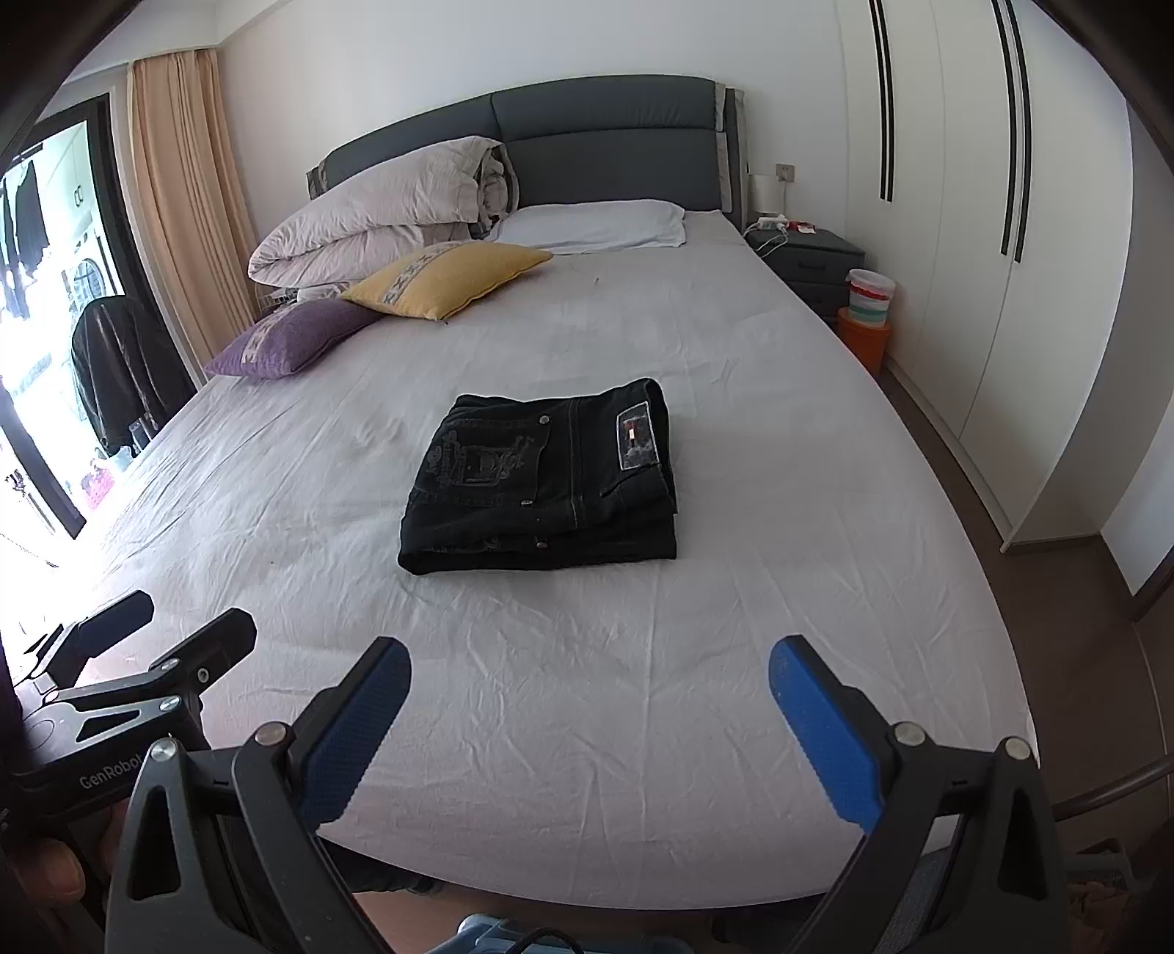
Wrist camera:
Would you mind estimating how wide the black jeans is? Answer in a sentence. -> The estimated width of the black jeans is 22 centimetres.
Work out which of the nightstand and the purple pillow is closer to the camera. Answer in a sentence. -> Between the nightstand and the purple pillow, the lens is nearest to the purple pillow.
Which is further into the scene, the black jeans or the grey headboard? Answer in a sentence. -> Measured from the camera, the farther of the black jeans and the grey headboard is the grey headboard.
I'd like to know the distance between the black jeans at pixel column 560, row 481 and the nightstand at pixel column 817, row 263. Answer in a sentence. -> Taking depth into account, the black jeans at pixel column 560, row 481 and the nightstand at pixel column 817, row 263 are 198 centimetres apart.
